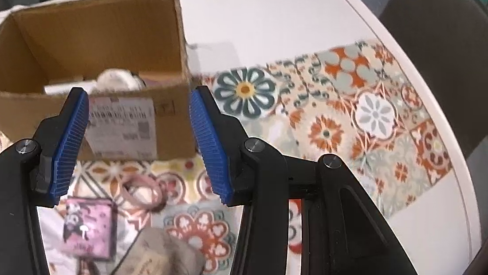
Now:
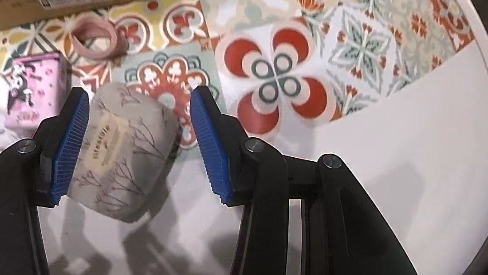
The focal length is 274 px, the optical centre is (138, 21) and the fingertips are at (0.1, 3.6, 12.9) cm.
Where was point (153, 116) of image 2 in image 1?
[189, 258]
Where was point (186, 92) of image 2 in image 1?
[211, 237]
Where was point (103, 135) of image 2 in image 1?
[146, 265]
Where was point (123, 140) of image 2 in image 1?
[162, 271]
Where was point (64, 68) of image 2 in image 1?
[112, 209]
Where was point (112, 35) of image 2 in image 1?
[155, 189]
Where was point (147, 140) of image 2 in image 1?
[183, 273]
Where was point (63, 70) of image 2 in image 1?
[112, 211]
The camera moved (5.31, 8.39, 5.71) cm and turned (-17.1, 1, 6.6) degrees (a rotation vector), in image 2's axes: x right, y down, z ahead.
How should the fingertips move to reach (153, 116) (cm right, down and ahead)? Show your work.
In image 1: (189, 258)
Lens distortion: too large to triangulate
Depth by eye: about 17.4 cm
Right of the camera: about 1.0 cm
Down from the camera: about 6.3 cm
From the fingertips = (right, down, depth) - fingertips = (1.0, 6.3, 17.4) - (0.1, 3.6, 12.9) = (0.9, 2.7, 4.5) cm
Would the fingertips close on that exact spot? no
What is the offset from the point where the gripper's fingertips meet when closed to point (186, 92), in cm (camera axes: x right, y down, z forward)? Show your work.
In image 1: (211, 237)
Lens distortion: too large to triangulate
Depth by eye: about 20.7 cm
Right of the camera: about 3.7 cm
Down from the camera: about 5.6 cm
From the fingertips = (right, down, depth) - fingertips = (3.7, 5.6, 20.7) - (0.1, 3.6, 12.9) = (3.6, 2.0, 7.8) cm
Would the fingertips close on that exact spot? no
